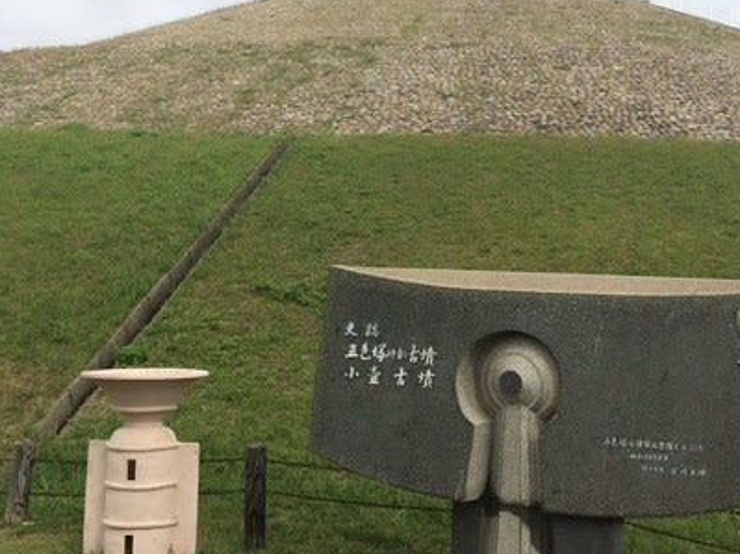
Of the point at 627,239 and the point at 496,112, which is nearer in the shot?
the point at 627,239

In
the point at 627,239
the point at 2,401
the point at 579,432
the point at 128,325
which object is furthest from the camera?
the point at 627,239

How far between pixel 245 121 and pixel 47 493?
56.4 feet

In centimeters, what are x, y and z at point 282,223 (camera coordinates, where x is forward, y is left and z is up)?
(1758, 162, 101)

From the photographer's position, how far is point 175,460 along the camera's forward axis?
24.9 ft

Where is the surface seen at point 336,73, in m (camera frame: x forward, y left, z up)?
(28.59, 1.02, 6.24)

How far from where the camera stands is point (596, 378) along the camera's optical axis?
20.1 feet

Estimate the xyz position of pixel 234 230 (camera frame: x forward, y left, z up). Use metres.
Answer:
(17.27, 2.47, 0.85)

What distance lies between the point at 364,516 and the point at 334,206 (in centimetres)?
986

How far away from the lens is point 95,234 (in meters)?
17.1

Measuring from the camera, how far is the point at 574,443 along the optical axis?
6142mm

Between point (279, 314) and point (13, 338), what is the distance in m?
3.66

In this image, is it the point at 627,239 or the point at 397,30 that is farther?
the point at 397,30

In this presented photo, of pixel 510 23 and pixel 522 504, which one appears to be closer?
pixel 522 504

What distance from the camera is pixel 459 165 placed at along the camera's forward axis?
20.7 m

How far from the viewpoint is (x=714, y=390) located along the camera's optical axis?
235 inches

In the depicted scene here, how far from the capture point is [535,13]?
35013 mm

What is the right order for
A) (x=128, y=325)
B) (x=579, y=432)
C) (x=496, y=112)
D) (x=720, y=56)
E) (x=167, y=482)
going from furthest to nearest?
(x=720, y=56) > (x=496, y=112) > (x=128, y=325) > (x=167, y=482) > (x=579, y=432)

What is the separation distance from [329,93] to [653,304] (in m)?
21.8

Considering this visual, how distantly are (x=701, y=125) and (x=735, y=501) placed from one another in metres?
20.1

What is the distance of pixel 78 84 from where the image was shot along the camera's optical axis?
2922 centimetres

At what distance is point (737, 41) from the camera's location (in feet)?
110

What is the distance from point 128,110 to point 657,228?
15902mm
